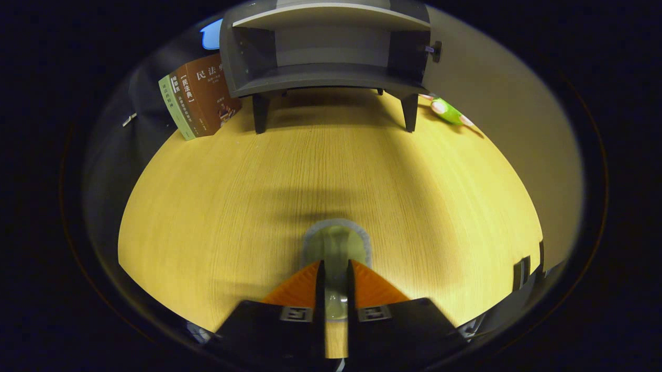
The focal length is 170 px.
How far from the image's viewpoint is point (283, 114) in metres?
0.39

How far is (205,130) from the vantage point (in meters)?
0.35

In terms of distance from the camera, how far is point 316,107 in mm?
406

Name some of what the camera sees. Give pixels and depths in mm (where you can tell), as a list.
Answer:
- small dark knob [435,50]
- wooden tabletop [216,208]: 218 mm
- shelf [332,16]
- grey cabinet [327,77]: 244 mm

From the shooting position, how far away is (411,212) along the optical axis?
8.29 inches

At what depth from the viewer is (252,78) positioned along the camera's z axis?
0.27 m

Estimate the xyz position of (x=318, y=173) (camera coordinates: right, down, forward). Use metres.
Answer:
(-0.018, -0.022, 0.256)

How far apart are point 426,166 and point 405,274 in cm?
20.8

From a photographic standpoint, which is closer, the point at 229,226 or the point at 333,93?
the point at 229,226

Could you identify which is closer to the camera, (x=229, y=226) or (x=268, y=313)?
(x=268, y=313)

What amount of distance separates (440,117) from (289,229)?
513mm

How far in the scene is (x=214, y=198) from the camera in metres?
0.23

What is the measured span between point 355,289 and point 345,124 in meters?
0.34

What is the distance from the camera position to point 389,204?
8.64 inches

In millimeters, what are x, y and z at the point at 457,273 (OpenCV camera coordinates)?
(163, 128, 147)

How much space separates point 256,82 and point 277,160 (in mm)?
193

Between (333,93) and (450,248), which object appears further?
(333,93)

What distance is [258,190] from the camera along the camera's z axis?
238 millimetres
